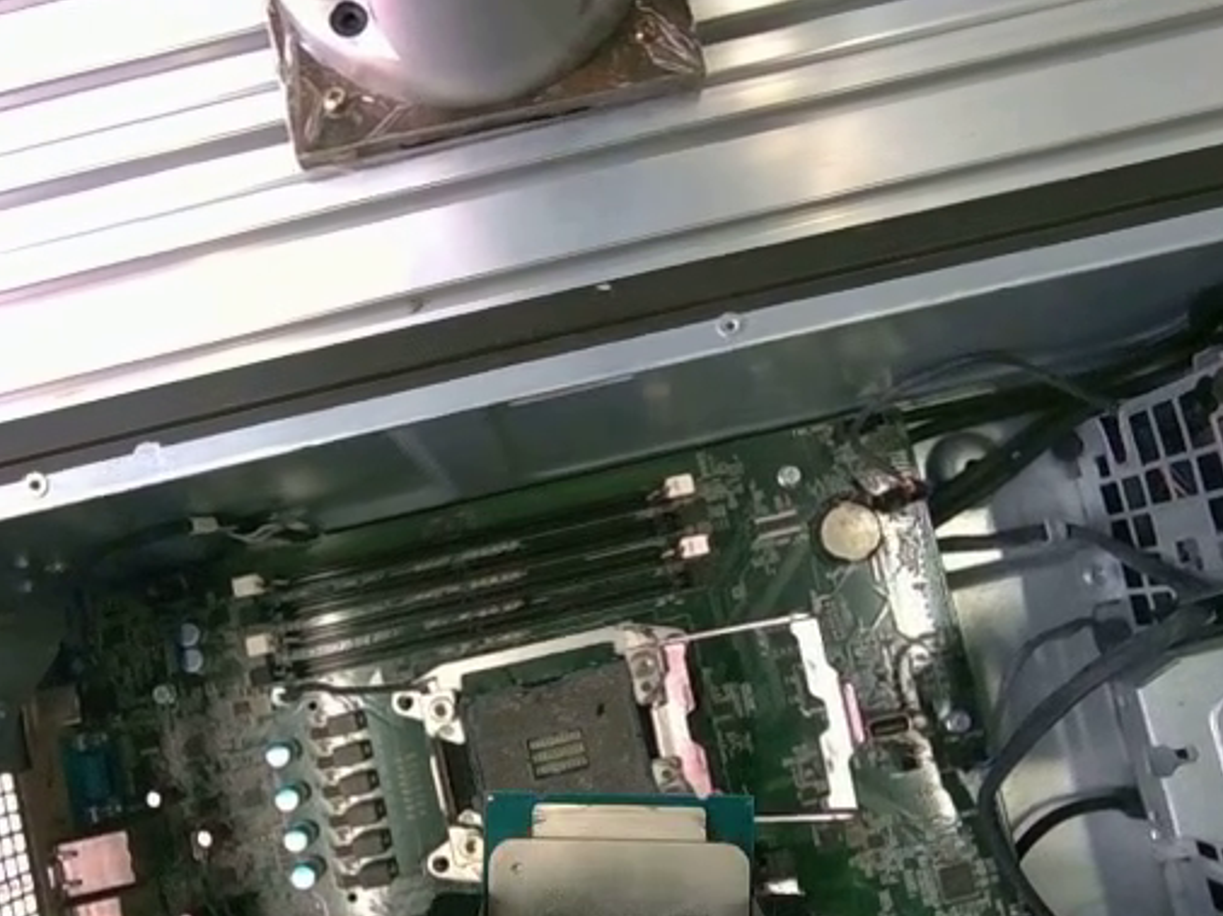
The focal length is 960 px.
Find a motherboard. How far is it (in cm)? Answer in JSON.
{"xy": [342, 767], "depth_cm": 32.6}
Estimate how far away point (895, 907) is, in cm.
32.0
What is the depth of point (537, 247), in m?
0.364
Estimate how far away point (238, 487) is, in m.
0.266
